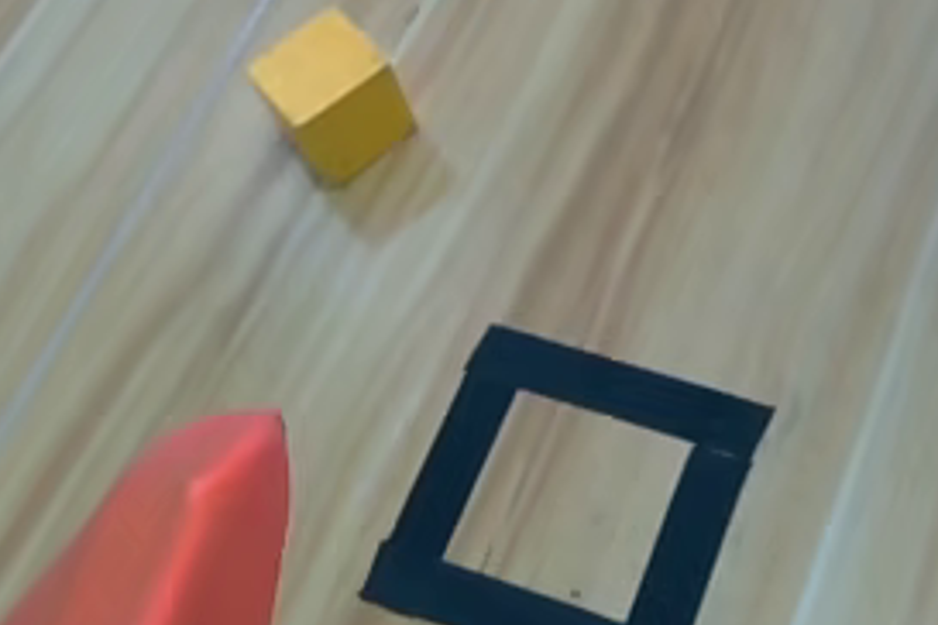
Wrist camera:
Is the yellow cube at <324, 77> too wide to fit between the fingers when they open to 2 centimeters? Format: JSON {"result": true}
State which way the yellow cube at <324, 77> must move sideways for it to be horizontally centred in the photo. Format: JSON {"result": "right"}
